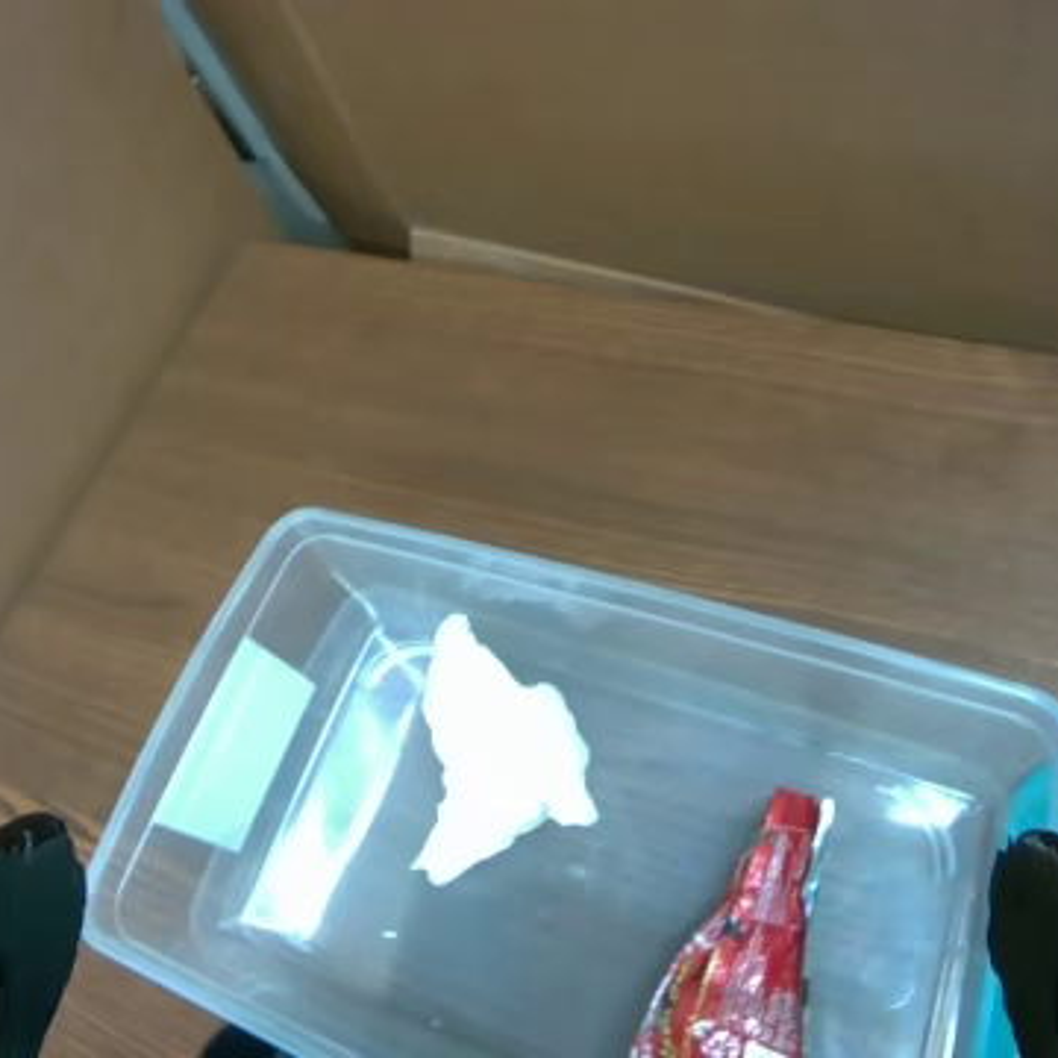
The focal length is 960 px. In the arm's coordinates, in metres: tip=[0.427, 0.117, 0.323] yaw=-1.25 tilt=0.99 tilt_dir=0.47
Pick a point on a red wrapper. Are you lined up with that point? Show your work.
Red wrapper: at (730, 994)
Spot straight below the gripper: (704, 1019)
Error right in the image ≈ 0.010 m
Error up in the image ≈ 0.008 m
Image right, in the arm's axes = (cos(yaw), sin(yaw)) = (cos(-1.25), sin(-1.25)) = (0.315, -0.949)
Image up, in the arm's axes = (-sin(yaw), cos(yaw)) = (0.949, 0.315)
Move = error right * image right + error up * image up = 0.010 * (0.315, -0.949) + 0.008 * (0.949, 0.315) = (0.011, -0.007) m
Goal = tip + move = (0.427, 0.117) + (0.011, -0.007) = (0.438, 0.110) m
Distance to move = sqrt(0.011^2 + (-0.007)^2) = 0.013 m
Lined up (within 0.02 m)? 0.013 < 0.02, so yes
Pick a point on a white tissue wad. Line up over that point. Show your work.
White tissue wad: at (509, 745)
Spot straight below the gripper: (704, 1019)
Error right in the image ≈ -0.071 m
Error up in the image ≈ 0.100 m
Image right, in the arm's axes = (cos(yaw), sin(yaw)) = (cos(-1.25), sin(-1.25)) = (0.315, -0.949)
Image up, in the arm's axes = (-sin(yaw), cos(yaw)) = (0.949, 0.315)
Move = error right * image right + error up * image up = -0.071 * (0.315, -0.949) + 0.100 * (0.949, 0.315) = (0.073, 0.099) m
Goal = tip + move = (0.427, 0.117) + (0.073, 0.099) = (0.500, 0.216) m
Distance to move = sqrt(0.073^2 + 0.099^2) = 0.123 m
Already lined up (within 0.02 m)? 0.123 >= 0.02, so no
